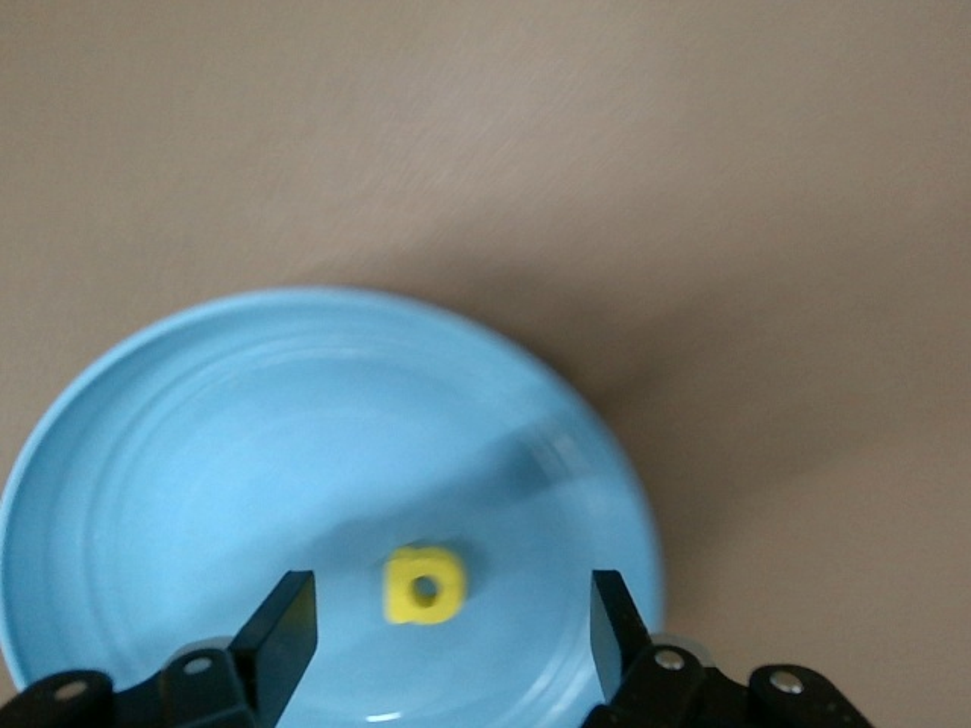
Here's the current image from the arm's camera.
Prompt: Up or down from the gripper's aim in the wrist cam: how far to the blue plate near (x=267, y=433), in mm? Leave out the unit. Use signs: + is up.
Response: 42

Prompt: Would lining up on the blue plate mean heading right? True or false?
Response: false

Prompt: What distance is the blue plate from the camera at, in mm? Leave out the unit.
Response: 180

